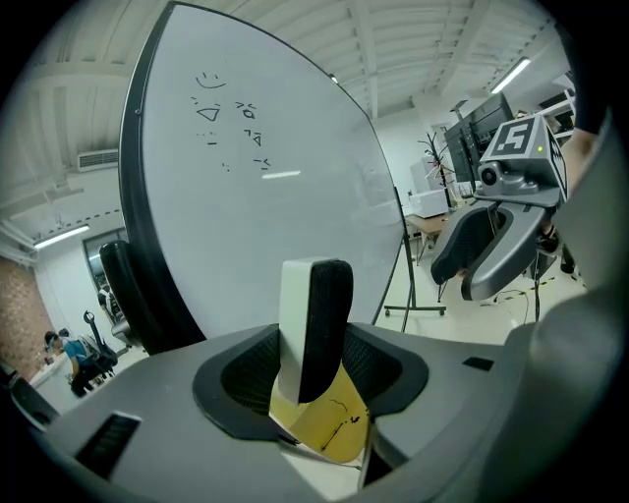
Prompt: Compute the norm of the vector from the point at (297,295) to the point at (335,116). Give it in millimetres.
Response: I get 497mm.

Prompt: Find the depth of the whiteboard eraser located at (313,325). Give it in millimetres.
Response: Approximately 90mm.

Prompt: How far is the point at (267,151) from where the picture was taken, in millimetres?
Response: Depth: 157mm.

